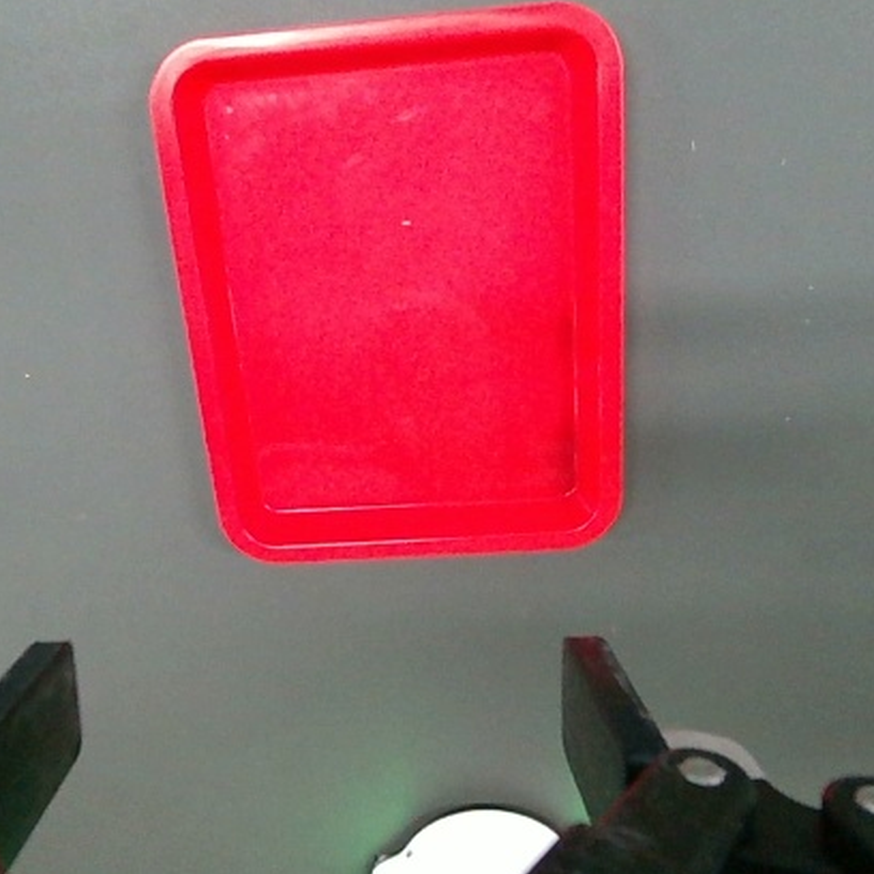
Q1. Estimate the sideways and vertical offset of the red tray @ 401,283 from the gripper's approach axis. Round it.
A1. right: 1 inch; up: 4 inches

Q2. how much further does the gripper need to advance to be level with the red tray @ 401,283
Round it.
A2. 14 inches

